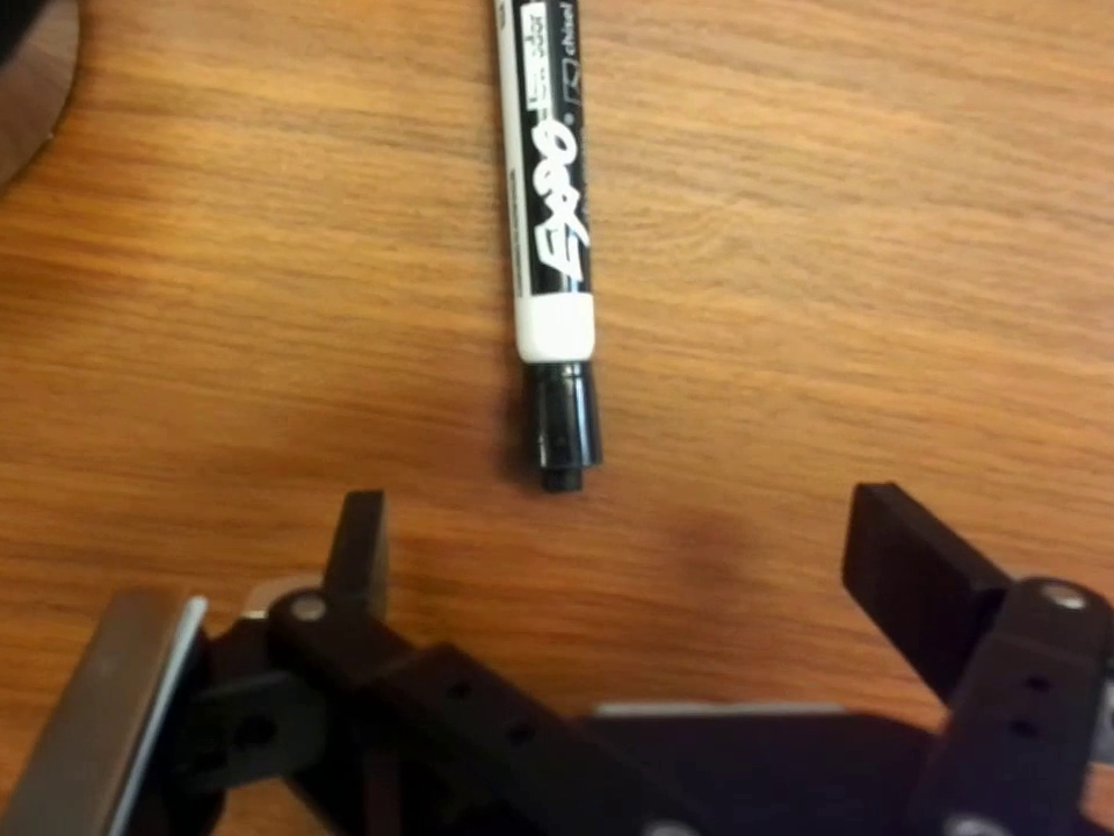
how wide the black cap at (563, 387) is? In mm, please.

15 mm.

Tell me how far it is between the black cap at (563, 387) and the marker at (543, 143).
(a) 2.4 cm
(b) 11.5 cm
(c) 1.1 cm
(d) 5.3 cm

d

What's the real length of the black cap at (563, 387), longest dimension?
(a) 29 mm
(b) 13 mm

a

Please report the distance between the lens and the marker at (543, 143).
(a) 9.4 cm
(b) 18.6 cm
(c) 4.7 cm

b

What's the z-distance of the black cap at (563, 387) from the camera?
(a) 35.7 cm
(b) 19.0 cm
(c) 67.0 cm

b

